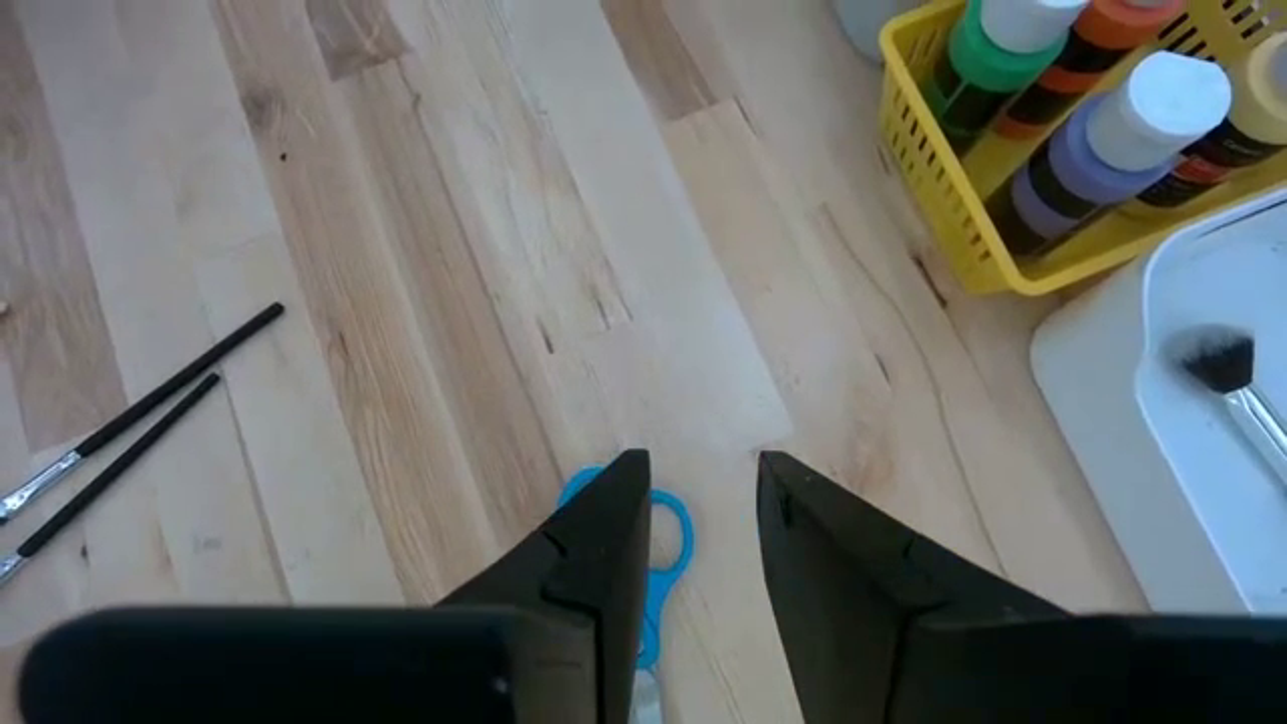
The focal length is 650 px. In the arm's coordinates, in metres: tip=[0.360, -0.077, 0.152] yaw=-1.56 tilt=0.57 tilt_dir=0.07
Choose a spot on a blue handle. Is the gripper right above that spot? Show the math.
Blue handle: pixel (664, 576)
Going straight down, the gripper lands at: (687, 491)
Offset right in the picture ≈ -0.009 m
Offset up in the picture ≈ -0.034 m
Picture right, in the arm's axes = (cos(yaw), sin(yaw)) = (cos(-1.56), sin(-1.56)) = (0.011, -1.000)
Picture up, in the arm's axes = (-sin(yaw), cos(yaw)) = (1.000, 0.011)
Move = offset right * picture right + offset up * picture up = -0.009 * (0.011, -1.000) + (-0.034) * (1.000, 0.011) = (-0.034, 0.009) m
Target = tip + move = (0.360, -0.077) + (-0.034, 0.009) = (0.326, -0.068) m
Distance to move = sqrt((-0.034)^2 + 0.009^2) = 0.035 m
Lined up (within 0.02 m)? 0.035 >= 0.02, so no
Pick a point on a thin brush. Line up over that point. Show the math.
Thin brush: pixel (61, 469)
Going straight down, the gripper lands at: (687, 491)
Offset right in the picture ≈ -0.268 m
Offset up in the picture ≈ 0.008 m
Picture right, in the arm's axes = (cos(yaw), sin(yaw)) = (cos(-1.56), sin(-1.56)) = (0.011, -1.000)
Picture up, in the arm's axes = (-sin(yaw), cos(yaw)) = (1.000, 0.011)
Move = offset right * picture right + offset up * picture up = -0.268 * (0.011, -1.000) + 0.008 * (1.000, 0.011) = (0.005, 0.268) m
Target = tip + move = (0.360, -0.077) + (0.005, 0.268) = (0.365, 0.191) m
Distance to move = sqrt(0.005^2 + 0.268^2) = 0.268 m
Already lined up (within 0.02 m)? 0.268 >= 0.02, so no
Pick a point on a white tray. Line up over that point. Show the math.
White tray: pixel (1181, 481)
Going straight down, the gripper lands at: (687, 491)
Offset right in the picture ≈ 0.156 m
Offset up in the picture ≈ 0.001 m
Picture right, in the arm's axes = (cos(yaw), sin(yaw)) = (cos(-1.56), sin(-1.56)) = (0.011, -1.000)
Picture up, in the arm's axes = (-sin(yaw), cos(yaw)) = (1.000, 0.011)
Move = offset right * picture right + offset up * picture up = 0.156 * (0.011, -1.000) + 0.001 * (1.000, 0.011) = (0.003, -0.156) m
Target = tip + move = (0.360, -0.077) + (0.003, -0.156) = (0.363, -0.233) m
Distance to move = sqrt(0.003^2 + (-0.156)^2) = 0.156 m
Already lined up (within 0.02 m)? 0.156 >= 0.02, so no
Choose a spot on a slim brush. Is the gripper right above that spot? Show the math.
Slim brush: pixel (1217, 348)
Going straight down, the gripper lands at: (687, 491)
Offset right in the picture ≈ 0.217 m
Offset up in the picture ≈ 0.057 m
Picture right, in the arm's axes = (cos(yaw), sin(yaw)) = (cos(-1.56), sin(-1.56)) = (0.011, -1.000)
Picture up, in the arm's axes = (-sin(yaw), cos(yaw)) = (1.000, 0.011)
Move = offset right * picture right + offset up * picture up = 0.217 * (0.011, -1.000) + 0.057 * (1.000, 0.011) = (0.059, -0.216) m
Target = tip + move = (0.360, -0.077) + (0.059, -0.216) = (0.419, -0.293) m
Distance to move = sqrt(0.059^2 + (-0.216)^2) = 0.224 m
Lined up (within 0.02 m)? 0.224 >= 0.02, so no
